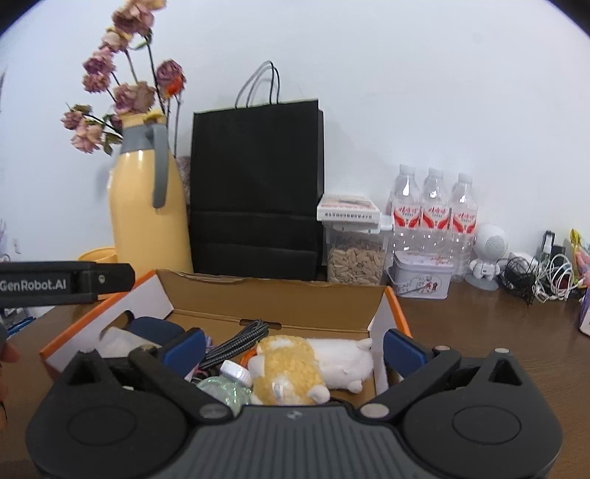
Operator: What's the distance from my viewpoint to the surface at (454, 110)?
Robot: 43.5 cm.
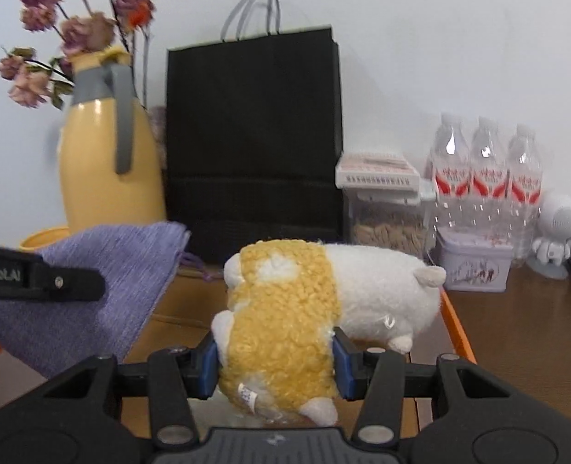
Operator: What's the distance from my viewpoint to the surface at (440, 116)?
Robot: 47.3 cm.
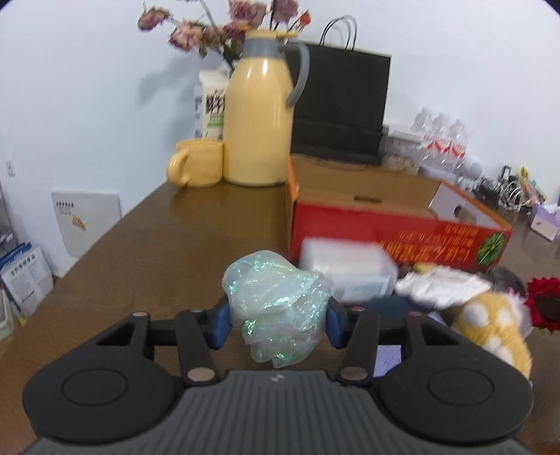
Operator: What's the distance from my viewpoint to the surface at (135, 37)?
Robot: 55.2 cm.
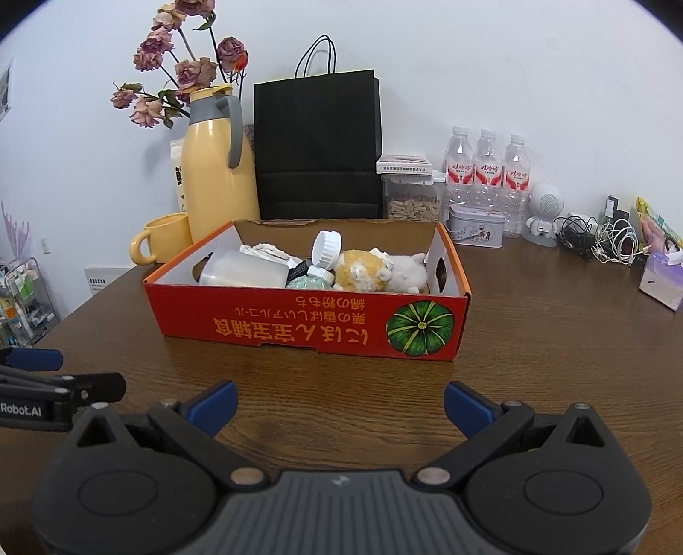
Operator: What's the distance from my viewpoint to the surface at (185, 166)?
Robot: 47.3 cm.
